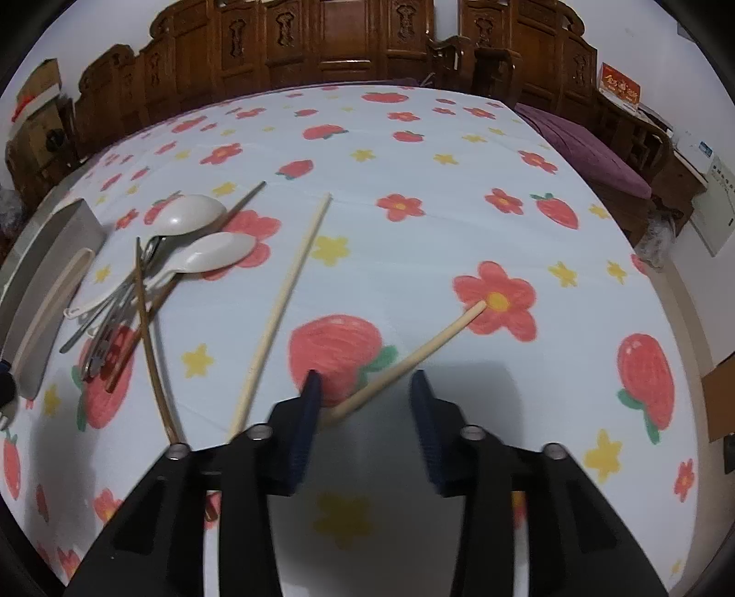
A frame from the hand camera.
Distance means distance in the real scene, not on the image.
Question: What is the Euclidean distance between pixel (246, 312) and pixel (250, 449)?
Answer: 0.097 metres

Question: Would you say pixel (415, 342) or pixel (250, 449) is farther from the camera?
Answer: pixel (415, 342)

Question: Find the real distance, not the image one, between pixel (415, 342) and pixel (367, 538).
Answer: 0.097 metres

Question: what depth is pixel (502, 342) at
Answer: 0.140 metres

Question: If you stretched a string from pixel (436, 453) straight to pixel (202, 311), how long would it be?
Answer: 0.149 metres

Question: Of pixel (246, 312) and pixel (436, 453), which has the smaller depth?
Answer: pixel (436, 453)

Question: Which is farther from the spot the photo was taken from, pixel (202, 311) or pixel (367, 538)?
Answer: pixel (202, 311)

